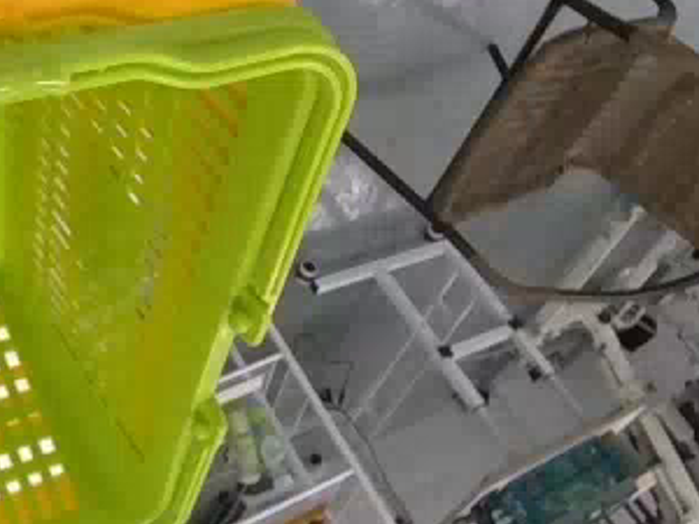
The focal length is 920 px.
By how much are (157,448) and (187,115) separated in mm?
201

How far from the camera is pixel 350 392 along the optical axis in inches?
131.95

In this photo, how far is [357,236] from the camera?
249.7 cm

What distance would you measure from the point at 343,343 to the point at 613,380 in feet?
5.178

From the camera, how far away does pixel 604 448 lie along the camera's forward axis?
2.345 meters

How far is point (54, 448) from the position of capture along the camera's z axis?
49.3cm

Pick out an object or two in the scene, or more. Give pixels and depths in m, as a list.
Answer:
- green basket [280,136]: 0.276 m

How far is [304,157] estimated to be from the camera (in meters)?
0.280

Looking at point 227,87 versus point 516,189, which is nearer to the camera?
point 227,87

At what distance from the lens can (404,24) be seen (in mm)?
1872

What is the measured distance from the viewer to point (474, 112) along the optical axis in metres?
2.321

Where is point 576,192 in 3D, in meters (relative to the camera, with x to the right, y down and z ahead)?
(0.758, -0.238, 3.189)

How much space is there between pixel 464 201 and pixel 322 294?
3.381 feet

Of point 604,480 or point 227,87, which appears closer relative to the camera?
point 227,87

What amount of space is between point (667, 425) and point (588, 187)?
135.7cm

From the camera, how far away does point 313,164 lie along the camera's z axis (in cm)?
27.9

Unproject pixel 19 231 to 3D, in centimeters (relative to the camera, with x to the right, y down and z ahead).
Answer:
(-18.3, -1.7, 49.1)

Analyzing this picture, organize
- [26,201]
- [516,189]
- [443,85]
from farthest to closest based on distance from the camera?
[443,85]
[516,189]
[26,201]
